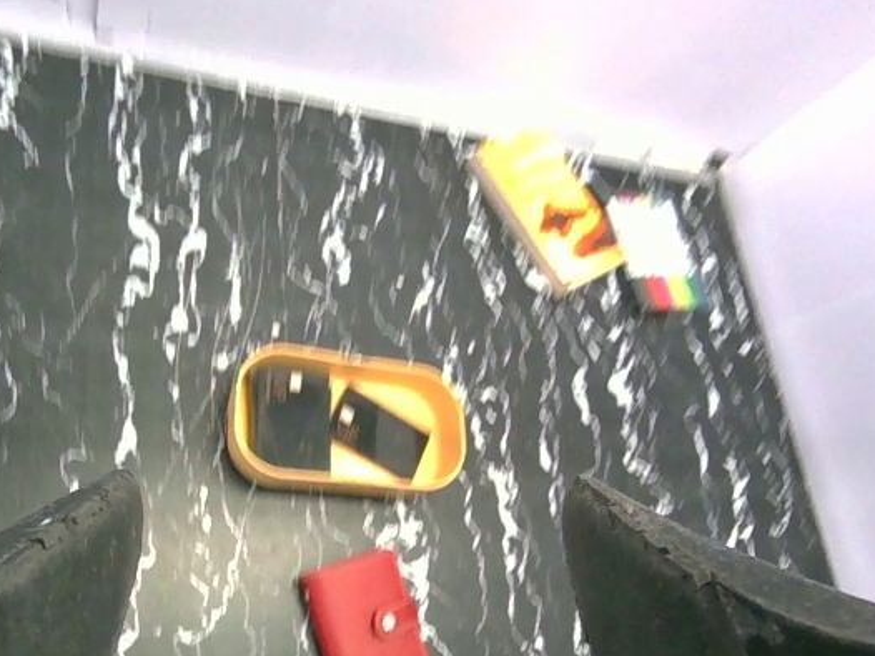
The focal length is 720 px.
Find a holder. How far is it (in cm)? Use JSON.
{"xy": [366, 630], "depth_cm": 52.8}
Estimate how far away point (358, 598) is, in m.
0.53
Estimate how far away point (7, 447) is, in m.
0.50
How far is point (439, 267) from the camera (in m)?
0.70
